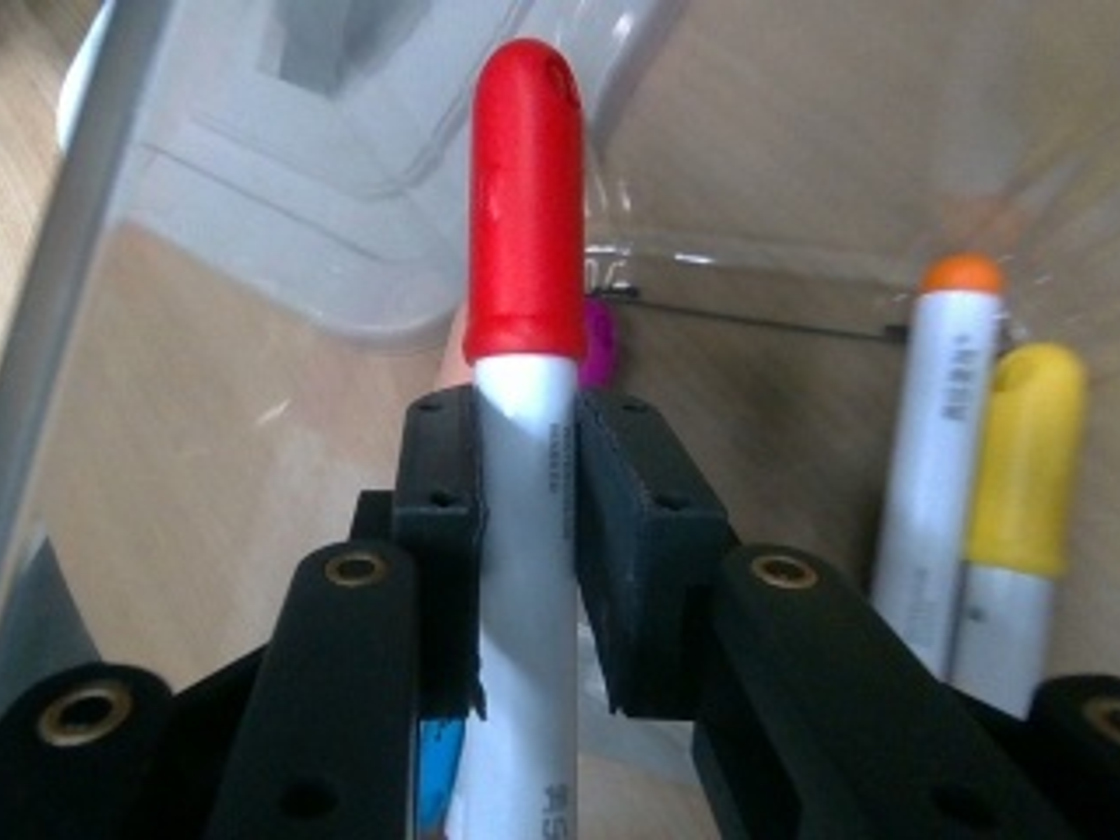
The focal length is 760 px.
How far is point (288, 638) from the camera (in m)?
0.06
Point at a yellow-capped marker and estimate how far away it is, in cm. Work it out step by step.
Position in the image: (1016, 477)
Endpoints: (972, 521), (1066, 533)
Apparent size = √((1066 − 972)² + (533 − 521)²) = 95 px
Physical size ≈ 1.8 cm
Depth = focal length × physical size / apparent size = 760 × 1.8 / 95 = 14.4 cm
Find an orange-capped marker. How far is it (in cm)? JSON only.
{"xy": [946, 435], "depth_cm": 15.4}
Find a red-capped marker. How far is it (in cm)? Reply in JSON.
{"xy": [523, 334], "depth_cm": 9.8}
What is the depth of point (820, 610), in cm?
6.6
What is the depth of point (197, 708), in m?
0.06
